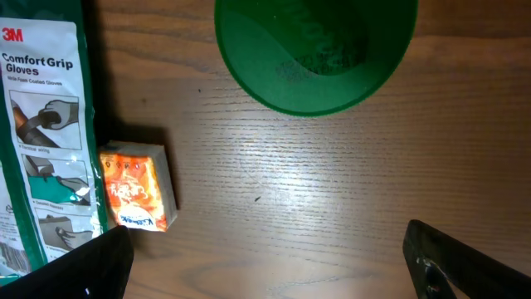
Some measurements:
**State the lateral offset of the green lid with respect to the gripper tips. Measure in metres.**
Right 0.017 m.

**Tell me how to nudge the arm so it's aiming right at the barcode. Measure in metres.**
Left 0.235 m / down 0.127 m.

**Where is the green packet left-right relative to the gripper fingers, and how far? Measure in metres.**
Left 0.168 m.

